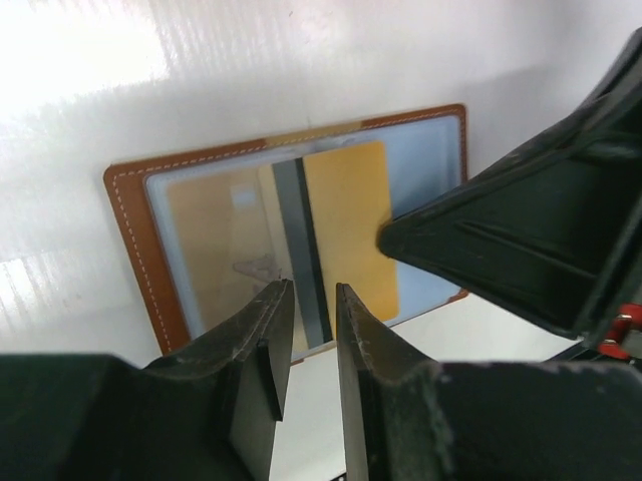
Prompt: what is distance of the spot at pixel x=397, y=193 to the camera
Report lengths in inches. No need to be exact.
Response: 7in, roughly.

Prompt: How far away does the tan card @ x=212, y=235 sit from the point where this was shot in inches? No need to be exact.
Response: Roughly 6in from the viewpoint.

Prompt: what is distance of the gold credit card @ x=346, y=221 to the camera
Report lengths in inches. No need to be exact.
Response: 7in or so.

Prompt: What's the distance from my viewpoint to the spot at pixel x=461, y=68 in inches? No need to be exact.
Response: 7in or so.

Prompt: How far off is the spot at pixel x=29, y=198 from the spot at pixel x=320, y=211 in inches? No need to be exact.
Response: My estimate is 4in.

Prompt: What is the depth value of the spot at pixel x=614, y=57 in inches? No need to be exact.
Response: Depth: 9in.

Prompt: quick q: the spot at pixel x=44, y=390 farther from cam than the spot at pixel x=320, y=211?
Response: No.

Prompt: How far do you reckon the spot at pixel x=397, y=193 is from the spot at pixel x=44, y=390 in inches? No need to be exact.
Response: Best guess: 6in.

